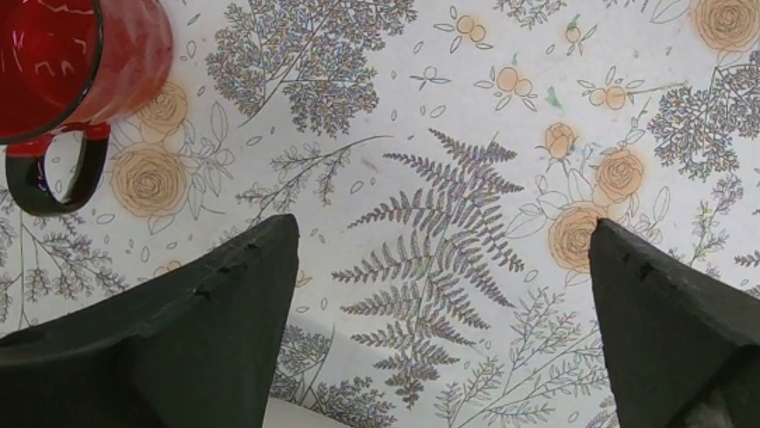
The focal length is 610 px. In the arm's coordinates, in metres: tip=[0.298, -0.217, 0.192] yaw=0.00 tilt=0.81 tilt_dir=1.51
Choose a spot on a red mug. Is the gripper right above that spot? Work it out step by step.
Red mug: at (14, 37)
Spot straight below the gripper: (420, 168)
Offset right in the picture ~ -0.201 m
Offset up in the picture ~ 0.066 m
Picture right, in the arm's axes = (cos(yaw), sin(yaw)) = (cos(0.00), sin(0.00)) = (1.000, 0.000)
Picture up, in the arm's axes = (-sin(yaw), cos(yaw)) = (0.000, 1.000)
Move = offset right * picture right + offset up * picture up = -0.201 * (1.000, 0.000) + 0.066 * (0.000, 1.000) = (-0.201, 0.066) m
Target = tip + move = (0.298, -0.217) + (-0.201, 0.066) = (0.097, -0.151) m
Length of the move = sqrt((-0.201)**2 + 0.066**2) = 0.212 m
Lined up (within 0.02 m)? 0.212 >= 0.02, so no
